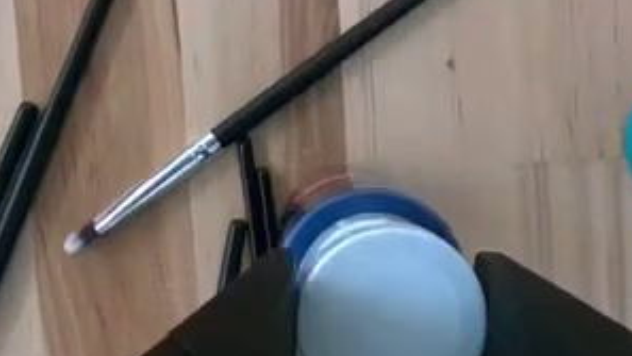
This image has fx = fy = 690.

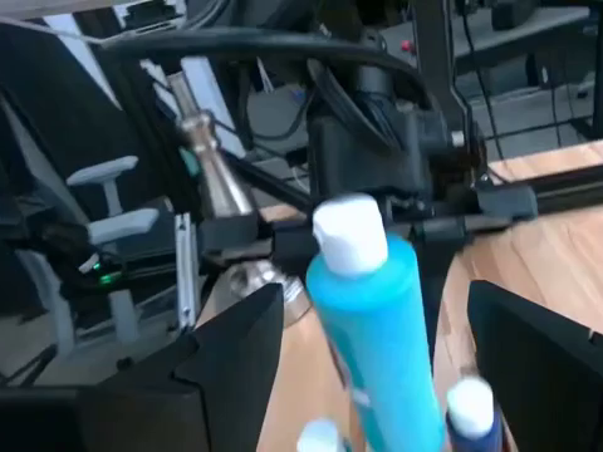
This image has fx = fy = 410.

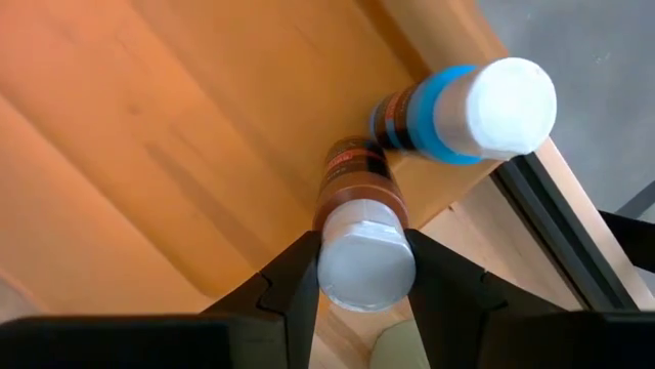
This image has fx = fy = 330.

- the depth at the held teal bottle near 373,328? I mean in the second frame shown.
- 14.9 cm
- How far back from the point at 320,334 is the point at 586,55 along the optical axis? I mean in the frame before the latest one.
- 217.1 cm
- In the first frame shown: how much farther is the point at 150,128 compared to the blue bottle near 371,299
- 9.7 cm
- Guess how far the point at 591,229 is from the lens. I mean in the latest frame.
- 19.8 cm
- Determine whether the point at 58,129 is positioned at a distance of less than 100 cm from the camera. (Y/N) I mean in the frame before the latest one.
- N
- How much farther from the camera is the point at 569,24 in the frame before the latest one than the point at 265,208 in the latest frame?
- 62.4 cm
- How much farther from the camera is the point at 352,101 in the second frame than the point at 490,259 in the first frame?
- 7.2 cm
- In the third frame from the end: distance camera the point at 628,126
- 19.3 cm
